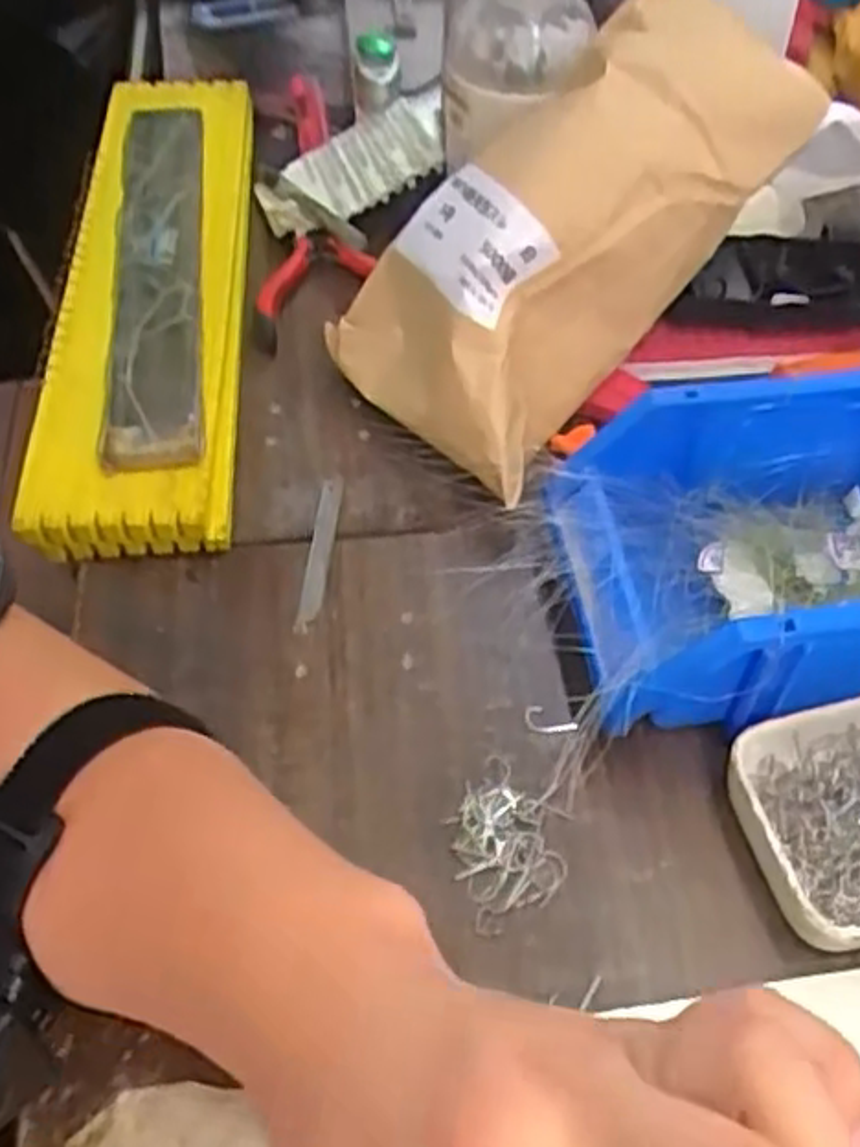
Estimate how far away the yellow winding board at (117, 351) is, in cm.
57.1
